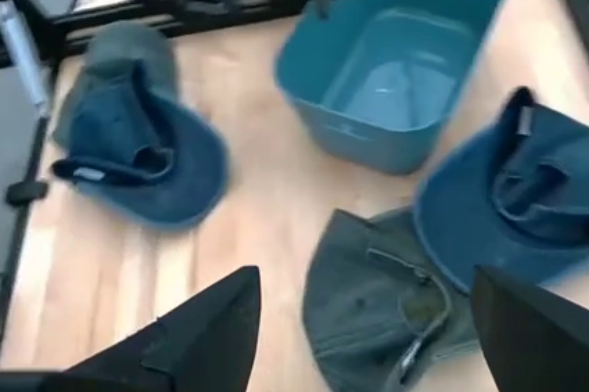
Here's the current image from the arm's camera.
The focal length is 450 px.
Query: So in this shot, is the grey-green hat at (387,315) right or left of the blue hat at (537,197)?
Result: left
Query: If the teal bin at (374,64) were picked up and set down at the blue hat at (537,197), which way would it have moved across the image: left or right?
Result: right
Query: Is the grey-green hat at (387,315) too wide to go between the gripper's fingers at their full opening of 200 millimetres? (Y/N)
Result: N
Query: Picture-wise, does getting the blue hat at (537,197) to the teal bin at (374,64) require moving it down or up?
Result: up
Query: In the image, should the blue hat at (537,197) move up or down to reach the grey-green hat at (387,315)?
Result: down
